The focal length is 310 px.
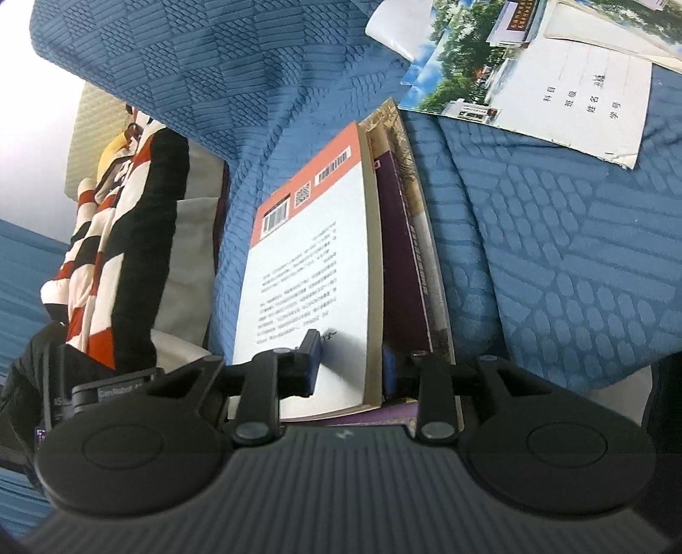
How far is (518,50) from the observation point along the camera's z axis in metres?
0.171

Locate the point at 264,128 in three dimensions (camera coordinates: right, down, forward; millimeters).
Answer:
(-125, -204, 438)

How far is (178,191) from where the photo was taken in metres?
0.446

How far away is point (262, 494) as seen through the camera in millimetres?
39

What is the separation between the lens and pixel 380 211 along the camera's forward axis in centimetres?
20.4

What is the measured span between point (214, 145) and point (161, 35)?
0.212 metres

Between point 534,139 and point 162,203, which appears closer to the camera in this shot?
point 534,139

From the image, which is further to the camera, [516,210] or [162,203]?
[162,203]

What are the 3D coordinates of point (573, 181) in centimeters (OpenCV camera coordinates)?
(12.3, -4.5, 13.7)

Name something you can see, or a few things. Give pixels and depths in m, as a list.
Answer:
- form sheet [588,93]: 0.130 m
- purple book [398,264]: 0.179 m

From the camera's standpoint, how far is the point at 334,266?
175mm

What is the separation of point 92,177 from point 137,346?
1.779m

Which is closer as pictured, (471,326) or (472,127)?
(471,326)

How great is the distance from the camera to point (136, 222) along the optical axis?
0.388 meters

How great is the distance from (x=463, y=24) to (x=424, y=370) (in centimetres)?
28.3

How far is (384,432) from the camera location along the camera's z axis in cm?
5.6

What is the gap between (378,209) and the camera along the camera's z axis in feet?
0.620

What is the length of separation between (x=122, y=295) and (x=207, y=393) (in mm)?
368
